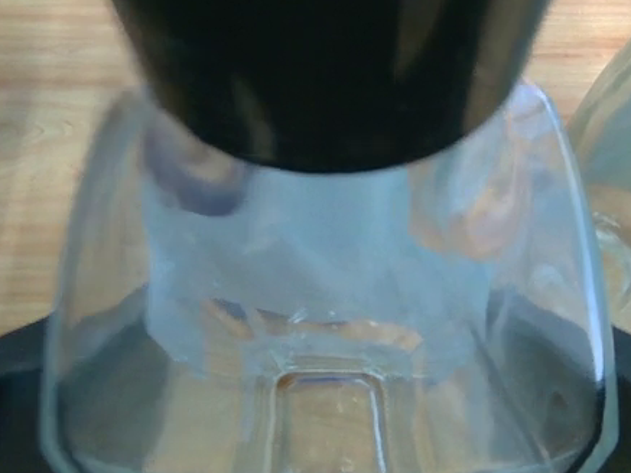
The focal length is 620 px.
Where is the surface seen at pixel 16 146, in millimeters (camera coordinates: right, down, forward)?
(-144, -44, 307)

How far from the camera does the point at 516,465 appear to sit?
0.078 metres

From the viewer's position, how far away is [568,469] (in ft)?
0.257

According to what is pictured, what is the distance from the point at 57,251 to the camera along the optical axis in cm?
28.6

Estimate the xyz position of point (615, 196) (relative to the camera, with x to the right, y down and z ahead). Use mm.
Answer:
(84, -11, 167)

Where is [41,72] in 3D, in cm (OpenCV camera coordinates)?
(-14.0, -8.4, 32.2)

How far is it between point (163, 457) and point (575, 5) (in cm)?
33.5

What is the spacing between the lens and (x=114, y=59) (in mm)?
324

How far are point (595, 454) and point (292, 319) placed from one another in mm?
43

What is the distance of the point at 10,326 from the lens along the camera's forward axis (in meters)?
0.275

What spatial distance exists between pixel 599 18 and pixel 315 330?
313mm

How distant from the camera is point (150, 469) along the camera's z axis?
0.261 ft

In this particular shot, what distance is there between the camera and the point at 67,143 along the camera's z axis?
30.6cm

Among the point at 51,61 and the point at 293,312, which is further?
the point at 51,61

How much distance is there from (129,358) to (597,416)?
63 mm

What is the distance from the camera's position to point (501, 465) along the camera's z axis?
7.8 cm

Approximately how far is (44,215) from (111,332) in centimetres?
22.5

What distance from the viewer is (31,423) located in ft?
0.278

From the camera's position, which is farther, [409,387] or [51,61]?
[51,61]

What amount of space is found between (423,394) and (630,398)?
25 mm
